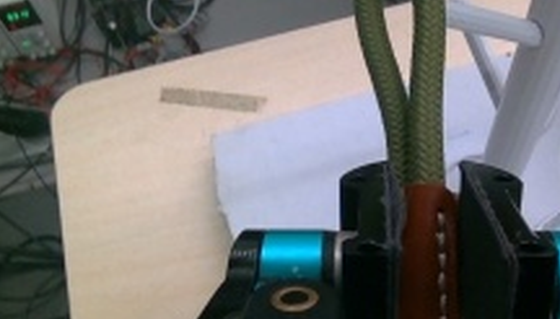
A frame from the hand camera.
Hey, which is nearer the camera, the keychain at (421,250) or the spot at pixel (151,268)? keychain at (421,250)
How far does the spot at pixel (338,84) lie from the point of view of this shot? [centimetres] Digits only. 37.0
Checking: how far is the spot at pixel (322,200) from my camera right now? [centimetres] Digits only. 30.3
Distance of the keychain at (421,250) relative to the spot at pixel (151,268)? [centimetres] Digits only. 24.3
